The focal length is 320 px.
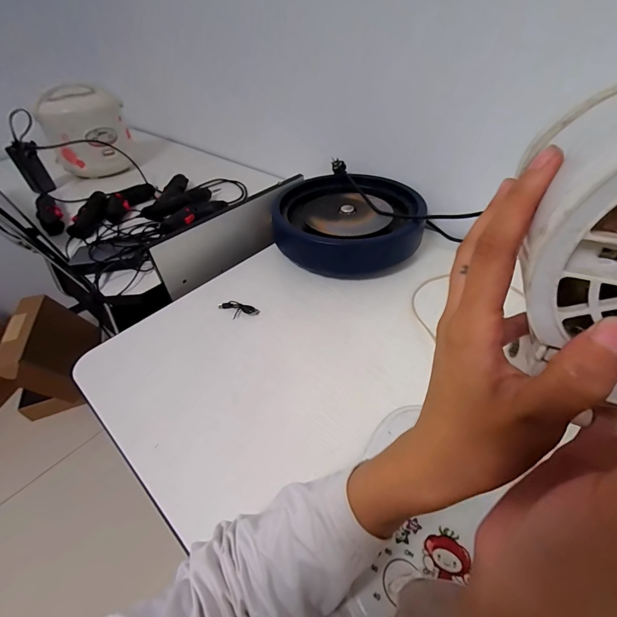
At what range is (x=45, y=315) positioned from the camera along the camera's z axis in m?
1.13

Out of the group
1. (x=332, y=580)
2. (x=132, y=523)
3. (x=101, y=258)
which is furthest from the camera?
(x=132, y=523)

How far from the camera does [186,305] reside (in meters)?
0.56

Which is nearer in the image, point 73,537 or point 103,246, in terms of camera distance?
point 103,246

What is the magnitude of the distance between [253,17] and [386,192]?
113.7 cm

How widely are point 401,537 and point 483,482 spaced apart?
0.17 meters

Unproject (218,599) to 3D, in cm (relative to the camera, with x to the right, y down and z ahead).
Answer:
(-6.1, 19.8, 21.9)

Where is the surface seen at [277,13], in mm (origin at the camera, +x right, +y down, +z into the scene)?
(-128, -1213, 1325)

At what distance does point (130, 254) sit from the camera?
65.1cm

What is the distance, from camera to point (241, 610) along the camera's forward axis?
0.22 m

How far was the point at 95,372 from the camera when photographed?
1.640 feet

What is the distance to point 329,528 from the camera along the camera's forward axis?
0.645ft

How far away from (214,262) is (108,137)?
24.32 inches

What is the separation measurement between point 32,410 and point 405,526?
141.3cm

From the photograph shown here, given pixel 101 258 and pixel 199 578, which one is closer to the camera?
pixel 199 578

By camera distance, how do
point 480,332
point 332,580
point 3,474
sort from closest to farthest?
1. point 480,332
2. point 332,580
3. point 3,474

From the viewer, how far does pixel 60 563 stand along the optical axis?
1.11 metres

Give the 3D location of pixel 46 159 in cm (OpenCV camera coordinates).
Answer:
(-73.7, -41.9, 90.9)

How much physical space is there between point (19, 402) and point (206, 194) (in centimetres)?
105.7

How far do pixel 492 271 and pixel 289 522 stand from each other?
0.661 ft

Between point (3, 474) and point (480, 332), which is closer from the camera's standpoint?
point (480, 332)

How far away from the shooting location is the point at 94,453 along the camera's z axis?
1118mm

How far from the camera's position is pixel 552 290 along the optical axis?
0.12 metres
